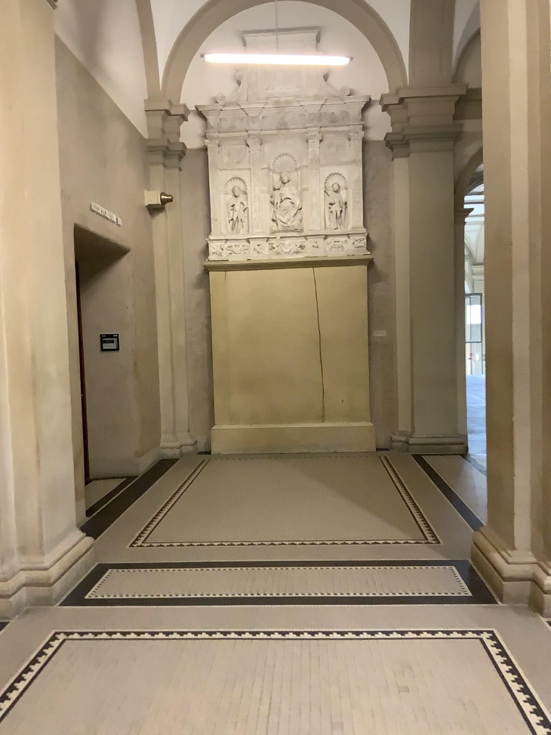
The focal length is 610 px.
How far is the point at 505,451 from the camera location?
374 cm

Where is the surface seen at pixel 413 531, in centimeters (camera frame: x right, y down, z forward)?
(109, 135, 480)

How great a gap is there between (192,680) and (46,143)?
11.0 feet

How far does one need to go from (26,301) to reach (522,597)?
348cm

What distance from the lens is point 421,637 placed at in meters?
3.22

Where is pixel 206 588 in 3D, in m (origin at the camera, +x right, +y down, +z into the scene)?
(-0.44, 1.48, 3.94)

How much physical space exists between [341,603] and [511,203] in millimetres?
2577

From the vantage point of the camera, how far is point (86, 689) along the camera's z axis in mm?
2832

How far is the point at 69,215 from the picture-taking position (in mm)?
4293

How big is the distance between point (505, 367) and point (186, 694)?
8.29 feet

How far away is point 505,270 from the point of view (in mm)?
3660

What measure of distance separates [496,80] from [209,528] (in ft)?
12.5

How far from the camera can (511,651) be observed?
3057 millimetres

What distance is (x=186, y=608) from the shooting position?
367 centimetres

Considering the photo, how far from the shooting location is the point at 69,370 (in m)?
4.26

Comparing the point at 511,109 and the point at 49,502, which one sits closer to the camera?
the point at 511,109

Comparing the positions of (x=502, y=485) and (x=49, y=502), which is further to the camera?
(x=49, y=502)

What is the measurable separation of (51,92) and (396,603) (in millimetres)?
3991

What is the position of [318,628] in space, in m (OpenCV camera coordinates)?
(0.24, 1.47, 3.34)

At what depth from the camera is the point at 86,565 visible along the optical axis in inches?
167
